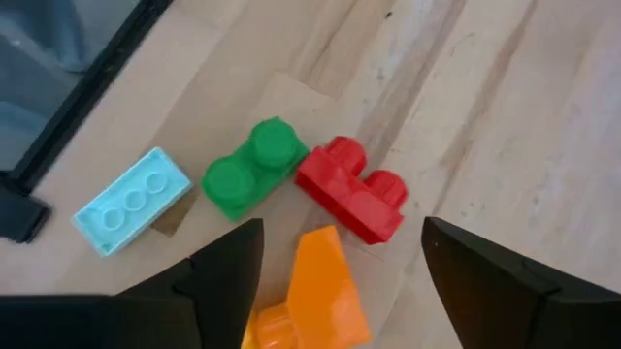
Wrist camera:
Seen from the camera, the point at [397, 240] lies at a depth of 0.199 m.
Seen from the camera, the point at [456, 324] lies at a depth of 0.086 m.
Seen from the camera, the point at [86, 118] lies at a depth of 0.205 m.
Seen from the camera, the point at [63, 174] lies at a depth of 0.198 m.
